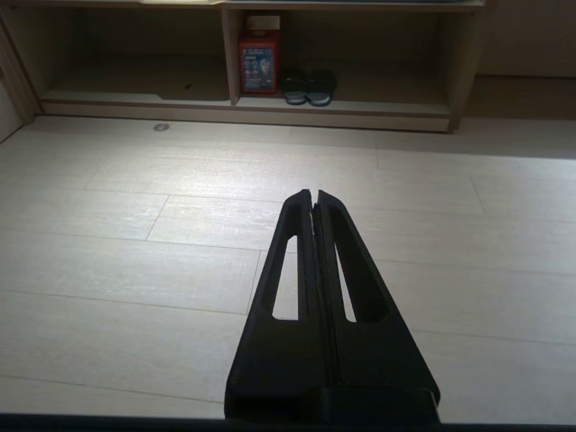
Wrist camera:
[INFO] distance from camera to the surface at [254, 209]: 3.7 feet
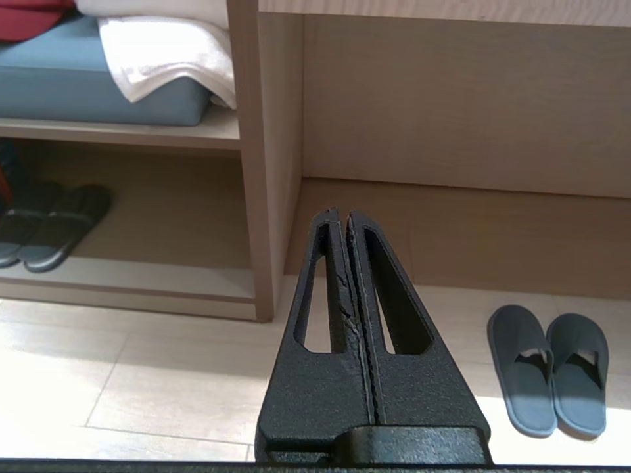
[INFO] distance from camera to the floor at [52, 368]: 2.6 feet
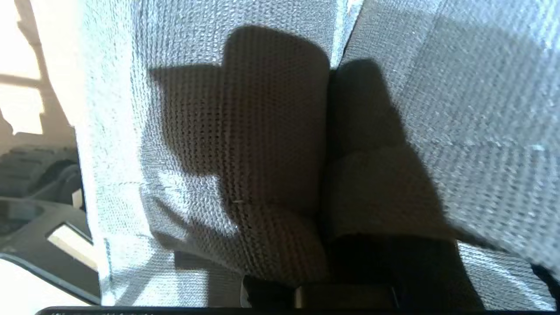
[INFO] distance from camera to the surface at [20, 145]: 1.4 feet
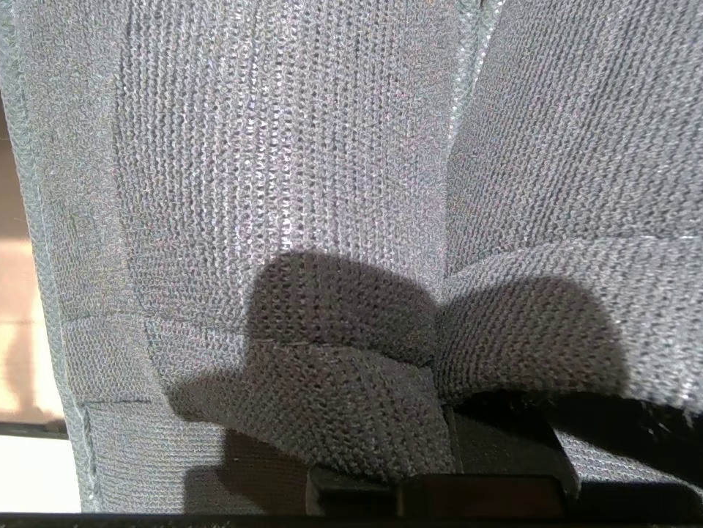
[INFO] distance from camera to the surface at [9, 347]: 2.1 feet
